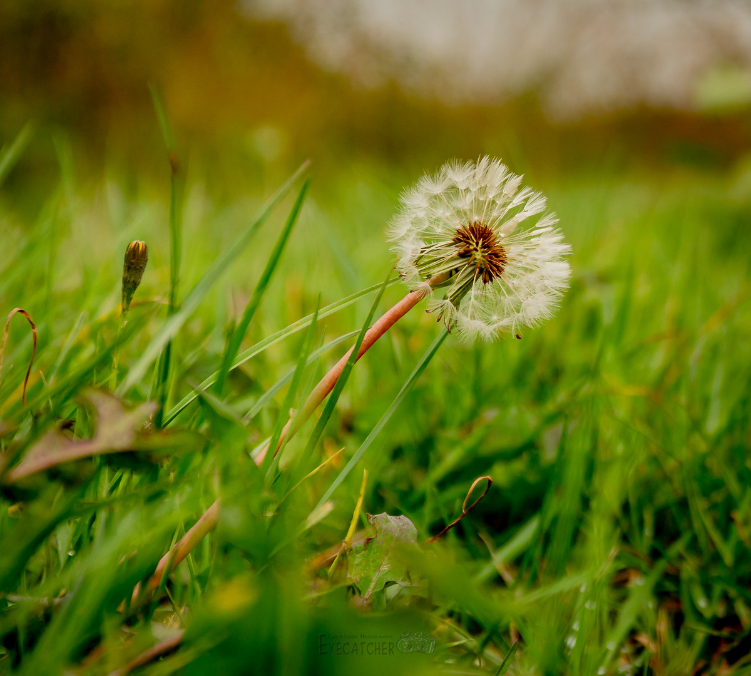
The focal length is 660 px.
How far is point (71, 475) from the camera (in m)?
0.135
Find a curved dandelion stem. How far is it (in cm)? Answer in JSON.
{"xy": [289, 428], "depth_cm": 15.0}
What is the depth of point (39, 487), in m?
0.132
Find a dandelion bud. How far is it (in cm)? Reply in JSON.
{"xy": [132, 270], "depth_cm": 16.1}
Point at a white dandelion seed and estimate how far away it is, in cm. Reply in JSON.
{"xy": [480, 248], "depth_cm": 16.3}
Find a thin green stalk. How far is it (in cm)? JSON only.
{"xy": [259, 291], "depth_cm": 16.1}
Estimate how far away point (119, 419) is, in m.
0.133
